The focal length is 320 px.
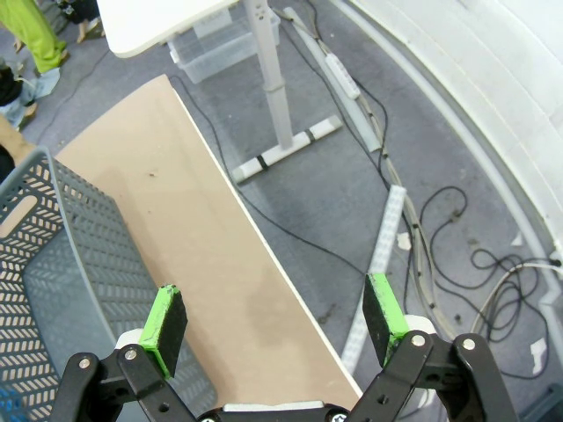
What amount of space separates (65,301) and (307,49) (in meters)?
1.511

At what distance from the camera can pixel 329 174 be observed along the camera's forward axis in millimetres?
1260

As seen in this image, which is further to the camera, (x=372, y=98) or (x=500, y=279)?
(x=372, y=98)

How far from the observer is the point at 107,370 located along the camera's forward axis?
0.084 metres

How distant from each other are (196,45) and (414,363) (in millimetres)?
1793

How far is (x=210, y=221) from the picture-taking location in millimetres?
332

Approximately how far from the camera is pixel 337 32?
1.445 m

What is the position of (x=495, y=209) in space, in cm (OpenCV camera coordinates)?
(90.4, -3.8, 113.5)

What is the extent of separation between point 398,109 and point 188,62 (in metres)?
0.980

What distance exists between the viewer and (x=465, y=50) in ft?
3.206

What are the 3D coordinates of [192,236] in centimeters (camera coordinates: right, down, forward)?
(-9.4, 1.9, 33.0)

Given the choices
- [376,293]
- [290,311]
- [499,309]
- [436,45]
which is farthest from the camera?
[436,45]

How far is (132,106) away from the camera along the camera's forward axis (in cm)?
38.6

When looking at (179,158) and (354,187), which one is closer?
(179,158)

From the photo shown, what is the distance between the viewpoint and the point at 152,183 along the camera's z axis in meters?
0.352

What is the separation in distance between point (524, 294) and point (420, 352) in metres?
1.384

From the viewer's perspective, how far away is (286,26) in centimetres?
149.5

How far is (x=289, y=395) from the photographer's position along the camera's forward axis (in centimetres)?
28.0

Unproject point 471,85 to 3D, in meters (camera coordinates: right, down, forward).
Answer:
(0.786, -0.548, 1.071)

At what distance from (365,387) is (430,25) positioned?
1.477 metres

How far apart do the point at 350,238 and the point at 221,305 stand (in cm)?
93.8

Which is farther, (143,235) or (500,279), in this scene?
(500,279)

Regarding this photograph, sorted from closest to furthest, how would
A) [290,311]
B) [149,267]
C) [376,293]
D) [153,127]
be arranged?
[376,293], [290,311], [149,267], [153,127]
